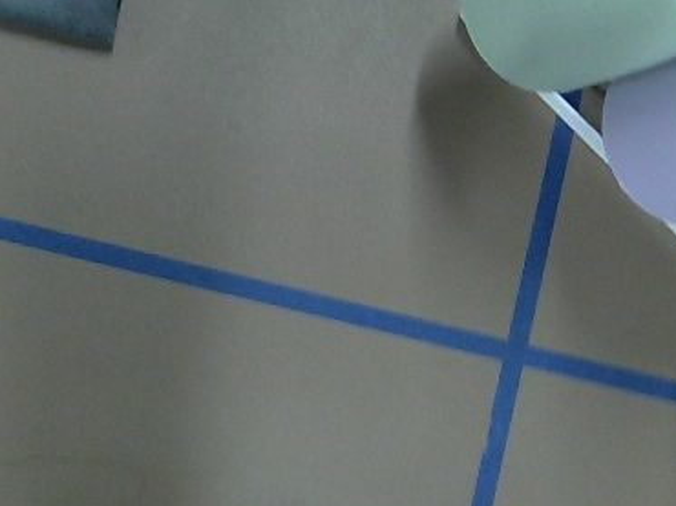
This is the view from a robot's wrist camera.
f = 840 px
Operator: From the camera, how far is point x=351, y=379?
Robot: It's roughly 392 mm from the lens.
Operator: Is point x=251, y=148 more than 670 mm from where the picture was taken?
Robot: no
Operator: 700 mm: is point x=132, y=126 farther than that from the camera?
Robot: no
